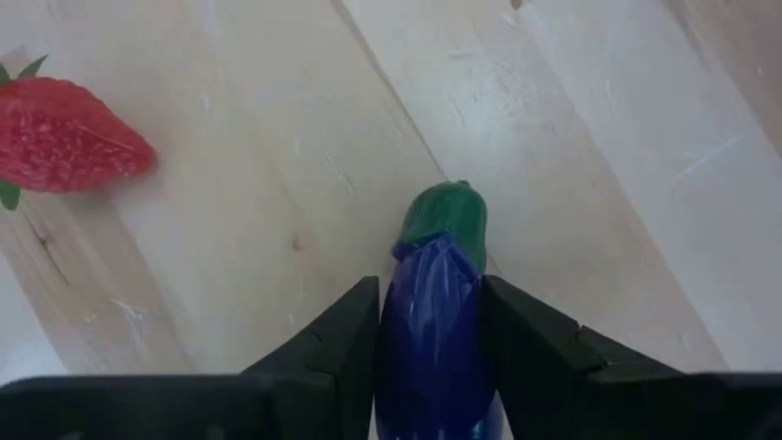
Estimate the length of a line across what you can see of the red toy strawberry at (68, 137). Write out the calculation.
Actual size ≈ 2.9 cm
Edge pixels: (54, 79), (81, 190)
Apparent size = √((81 − 54)² + (190 − 79)²) = 114 px
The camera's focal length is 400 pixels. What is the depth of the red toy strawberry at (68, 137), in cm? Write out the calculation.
Depth = focal length × actual size ÷ apparent size = 400 × 2.9 ÷ 114 = 10.2 cm
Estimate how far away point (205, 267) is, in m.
0.123
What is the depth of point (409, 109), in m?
0.120
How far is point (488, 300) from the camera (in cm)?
9.6
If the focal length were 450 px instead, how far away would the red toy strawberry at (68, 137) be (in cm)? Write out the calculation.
Depth = focal length × actual size ÷ apparent size = 450 × 2.9 ÷ 114 = 11.4 cm
